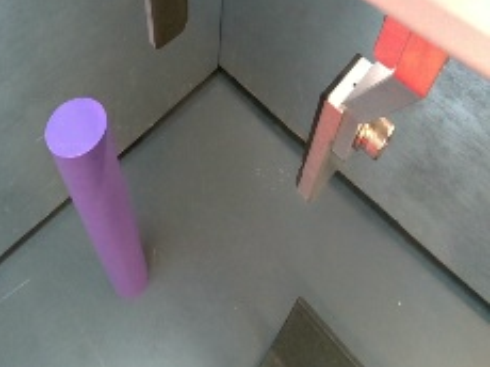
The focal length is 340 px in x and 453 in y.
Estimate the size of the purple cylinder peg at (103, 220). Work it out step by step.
True size ≈ 14.4 cm
Opposite edges: (68, 100), (125, 295)
Apparent size = sqrt((125 - 68)^2 + (295 - 100)^2) = 203 px
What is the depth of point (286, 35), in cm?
37.1
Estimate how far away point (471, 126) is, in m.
0.283
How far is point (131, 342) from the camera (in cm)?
27.1
